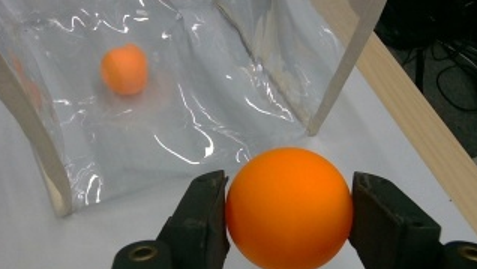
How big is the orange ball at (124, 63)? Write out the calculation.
Real size ≈ 4.1 cm
Endpoints: (124, 45), (124, 93)
Apparent size = 93 - 45 = 48 px
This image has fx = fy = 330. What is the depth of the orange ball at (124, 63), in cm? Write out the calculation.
Depth = focal length * real size / apparent size = 330 * 4.1 / 48 = 28.2 cm
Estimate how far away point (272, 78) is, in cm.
35.6
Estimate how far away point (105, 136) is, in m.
0.279
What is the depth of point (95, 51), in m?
0.310
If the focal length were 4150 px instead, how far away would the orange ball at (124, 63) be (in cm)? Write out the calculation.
Depth = focal length * real size / apparent size = 4150 * 4.1 / 48 = 354.5 cm
